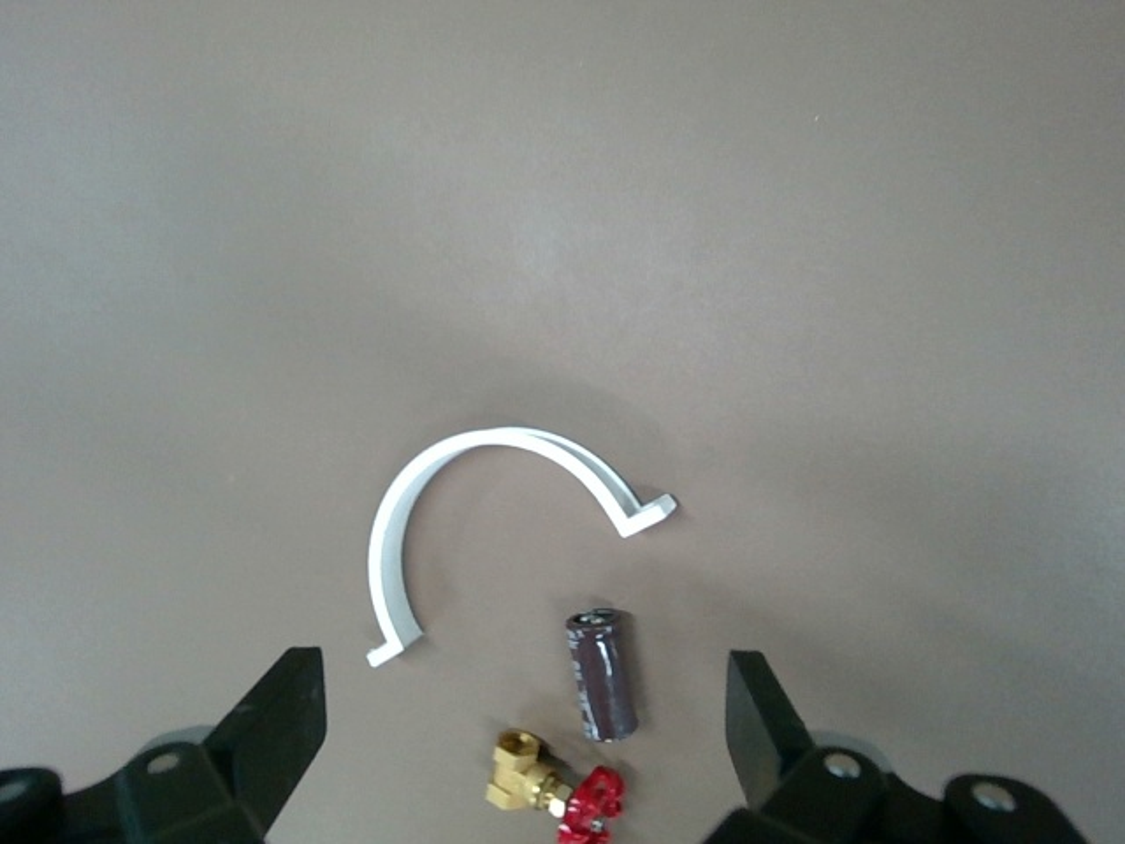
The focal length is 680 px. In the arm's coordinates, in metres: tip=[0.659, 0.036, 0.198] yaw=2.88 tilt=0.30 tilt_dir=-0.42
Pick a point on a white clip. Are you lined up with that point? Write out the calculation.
White clip: pixel (630, 517)
Where the gripper would land: (663, 529)
Gap right in the picture ≈ -0.012 m
Gap up in the picture ≈ 0.010 m
Picture right, in the arm's axes = (cos(yaw), sin(yaw)) = (cos(2.88), sin(2.88)) = (-0.966, 0.259)
Picture up, in the arm's axes = (-sin(yaw), cos(yaw)) = (-0.259, -0.966)
Move = gap right × picture right + gap up × picture up = -0.012 × (-0.966, 0.259) + 0.010 × (-0.259, -0.966) = (0.009, -0.013) m
Target = tip + move = (0.659, 0.036) + (0.009, -0.013) = (0.668, 0.023) m
Length of the move = √(0.009² + (-0.013)²) = 0.016 m
Lined up (within 0.02 m)? 0.016 < 0.02, so yes
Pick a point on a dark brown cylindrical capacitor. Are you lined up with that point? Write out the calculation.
Dark brown cylindrical capacitor: pixel (595, 632)
Where the gripper would land: (663, 529)
Gap right in the picture ≈ -0.032 m
Gap up in the picture ≈ -0.050 m
Picture right, in the arm's axes = (cos(yaw), sin(yaw)) = (cos(2.88), sin(2.88)) = (-0.966, 0.259)
Picture up, in the arm's axes = (-sin(yaw), cos(yaw)) = (-0.259, -0.966)
Move = gap right × picture right + gap up × picture up = -0.032 × (-0.966, 0.259) + (-0.050) × (-0.259, -0.966) = (0.044, 0.040) m
Target = tip + move = (0.659, 0.036) + (0.044, 0.040) = (0.703, 0.076) m
Length of the move = √(0.044² + 0.040²) = 0.059 m
Lined up (within 0.02 m)? 0.059 ≥ 0.02, so no
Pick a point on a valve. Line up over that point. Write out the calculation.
Valve: pixel (524, 783)
Where the gripper would land: (663, 529)
Gap right in the picture ≈ -0.075 m
Gap up in the picture ≈ -0.138 m
Picture right, in the arm's axes = (cos(yaw), sin(yaw)) = (cos(2.88), sin(2.88)) = (-0.966, 0.259)
Picture up, in the arm's axes = (-sin(yaw), cos(yaw)) = (-0.259, -0.966)
Move = gap right × picture right + gap up × picture up = -0.075 × (-0.966, 0.259) + (-0.138) × (-0.259, -0.966) = (0.108, 0.114) m
Target = tip + move = (0.659, 0.036) + (0.108, 0.114) = (0.767, 0.150) m
Length of the move = √(0.108² + 0.114²) = 0.157 m
Lined up before moving (within 0.02 m)? 0.157 ≥ 0.02, so no
